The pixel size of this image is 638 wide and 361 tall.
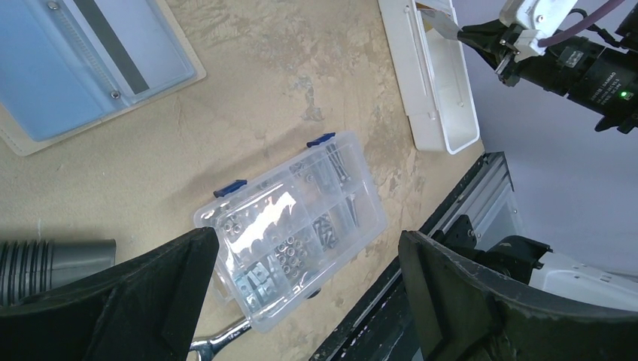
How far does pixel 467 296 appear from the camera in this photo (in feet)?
0.272

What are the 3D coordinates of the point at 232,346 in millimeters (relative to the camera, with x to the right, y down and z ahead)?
(-94, 169, 331)

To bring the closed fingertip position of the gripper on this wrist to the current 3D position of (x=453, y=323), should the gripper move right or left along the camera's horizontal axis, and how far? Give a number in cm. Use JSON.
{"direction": "right", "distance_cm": 4.4}

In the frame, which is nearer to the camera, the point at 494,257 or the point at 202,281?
the point at 202,281

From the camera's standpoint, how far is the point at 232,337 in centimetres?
32.7

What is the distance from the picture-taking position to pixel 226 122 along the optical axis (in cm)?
32.9

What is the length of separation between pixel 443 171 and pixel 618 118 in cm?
26.6

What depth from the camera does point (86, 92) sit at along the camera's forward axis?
25.1cm

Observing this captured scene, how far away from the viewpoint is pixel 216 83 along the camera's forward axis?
32.3 centimetres

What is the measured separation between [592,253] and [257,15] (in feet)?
2.550

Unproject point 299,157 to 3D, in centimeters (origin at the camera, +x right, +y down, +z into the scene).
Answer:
(-2.5, -2.5, 34.1)

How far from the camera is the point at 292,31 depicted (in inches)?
14.90

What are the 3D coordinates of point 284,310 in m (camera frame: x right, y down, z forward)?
(-0.039, 0.129, 0.325)

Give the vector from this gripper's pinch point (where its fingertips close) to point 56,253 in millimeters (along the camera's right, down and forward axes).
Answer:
(-175, 24, 71)

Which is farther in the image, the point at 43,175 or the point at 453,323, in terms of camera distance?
the point at 43,175

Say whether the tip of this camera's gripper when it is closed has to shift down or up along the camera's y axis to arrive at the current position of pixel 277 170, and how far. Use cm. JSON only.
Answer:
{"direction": "up", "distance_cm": 3.6}

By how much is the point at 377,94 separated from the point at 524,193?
0.462 meters

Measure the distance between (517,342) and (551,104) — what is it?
657mm

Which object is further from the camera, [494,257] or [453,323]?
[494,257]

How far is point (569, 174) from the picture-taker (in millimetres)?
620

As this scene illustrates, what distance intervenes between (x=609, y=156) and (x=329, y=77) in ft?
1.700

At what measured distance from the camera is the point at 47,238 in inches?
9.59

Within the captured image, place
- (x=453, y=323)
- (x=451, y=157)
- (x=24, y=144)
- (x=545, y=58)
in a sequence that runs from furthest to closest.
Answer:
(x=451, y=157)
(x=545, y=58)
(x=24, y=144)
(x=453, y=323)

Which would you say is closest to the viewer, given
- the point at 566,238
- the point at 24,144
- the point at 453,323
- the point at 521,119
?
the point at 453,323

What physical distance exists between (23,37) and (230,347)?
31.4 centimetres

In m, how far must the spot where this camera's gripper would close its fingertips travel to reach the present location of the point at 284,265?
0.199

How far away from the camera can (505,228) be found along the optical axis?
2.280 feet
